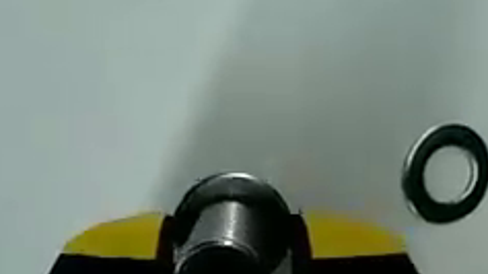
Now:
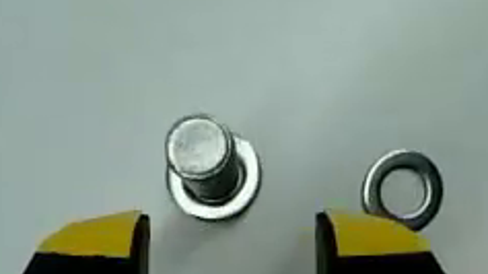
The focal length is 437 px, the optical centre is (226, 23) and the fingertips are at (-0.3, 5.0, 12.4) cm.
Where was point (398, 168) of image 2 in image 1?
[441, 146]
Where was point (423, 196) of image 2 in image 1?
[470, 175]
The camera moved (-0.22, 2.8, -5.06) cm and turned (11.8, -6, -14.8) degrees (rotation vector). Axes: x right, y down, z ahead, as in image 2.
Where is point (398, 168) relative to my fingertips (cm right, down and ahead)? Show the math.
Same point in image 1: (441, 146)
Lens distortion: large, but it has little effect on this depth
Without the rotation = (441, 146) rotated by (-11.8, 6, 14.8) degrees = (468, 329)
Parallax in y = 329 - 168 = 161 px
Pixels from centre = 329 - 23 = 306 px
Depth = (focal length * move down - pixels from centre * move ahead) / parallax = (437 * 2.8 - 306 * (-5.06)) / 161 = (1223.6 - (-1548.36)) / 161 = 2771.96 / 161 = 17.2 cm
Right of the camera ≈ 7.5 cm
Down from the camera ≈ 6.3 cm
From the fingertips = (right, down, depth) - fingertips = (7.5, 6.3, 17.2) - (-0.3, 5.0, 12.4) = (7.8, 1.3, 4.8) cm
Between the fingers? no
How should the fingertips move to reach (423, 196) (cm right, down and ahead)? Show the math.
Same point in image 1: (470, 175)
Lens distortion: large, but it has little effect on this depth
Without the rotation = (470, 175) rotated by (-11.8, 6, 14.8) degrees = (499, 378)
Parallax in y = 378 - 196 = 182 px
Pixels from centre = 378 - 23 = 355 px
Depth = (focal length * move down - pixels from centre * move ahead) / parallax = (437 * 2.8 - 355 * (-5.06)) / 182 = (1223.6 - (-1796.3)) / 182 = 3019.9 / 182 = 16.6 cm
Right of the camera ≈ 8.6 cm
Down from the camera ≈ 7.6 cm
From the fingertips = (right, down, depth) - fingertips = (8.6, 7.6, 16.6) - (-0.3, 5.0, 12.4) = (8.9, 2.6, 4.2) cm
Between the fingers? no
